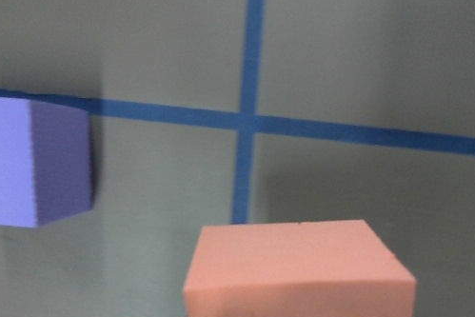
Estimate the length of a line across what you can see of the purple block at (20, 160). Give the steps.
Physical size ~ 6.1 cm
Endpoints: (20, 99), (20, 226)
Size in the image = 226 - 99 = 127 px
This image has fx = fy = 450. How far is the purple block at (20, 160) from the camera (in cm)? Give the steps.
Depth = focal length * physical size / size in the image = 450 * 6.1 / 127 = 21.6 cm
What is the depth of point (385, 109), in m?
0.250
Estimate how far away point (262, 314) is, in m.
0.121
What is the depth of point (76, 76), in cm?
26.3
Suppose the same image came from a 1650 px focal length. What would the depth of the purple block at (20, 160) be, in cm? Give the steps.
Depth = focal length * physical size / size in the image = 1650 * 6.1 / 127 = 79.3 cm
